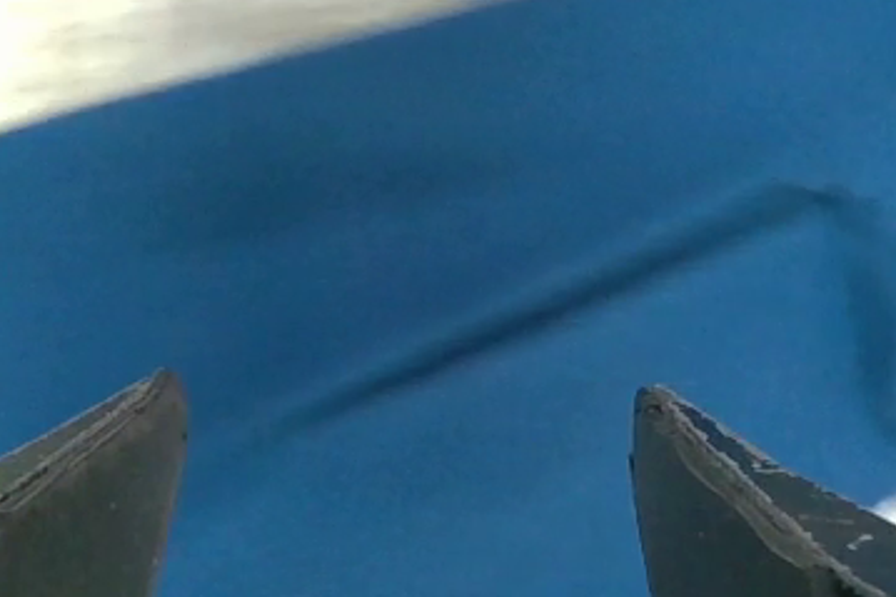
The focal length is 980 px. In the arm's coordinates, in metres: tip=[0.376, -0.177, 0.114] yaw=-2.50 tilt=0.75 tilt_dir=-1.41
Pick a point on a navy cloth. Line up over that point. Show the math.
Navy cloth: at (872, 171)
Going straight down, the gripper lands at: (261, 276)
Error right in the picture ≈ 0.186 m
Error up in the picture ≈ 0.020 m
Picture right, in the arm's axes = (cos(yaw), sin(yaw)) = (cos(-2.50), sin(-2.50)) = (-0.801, -0.598)
Picture up, in the arm's axes = (-sin(yaw), cos(yaw)) = (0.598, -0.801)
Move = error right × picture right + error up × picture up = 0.186 × (-0.801, -0.598) + 0.020 × (0.598, -0.801) = (-0.137, -0.127) m
New position = tip + move = (0.376, -0.177) + (-0.137, -0.127) = (0.239, -0.304) m
Length of the move = √((-0.137)² + (-0.127)²) = 0.187 m
Lined up before the move (within 0.02 m)? 0.187 ≥ 0.02, so no
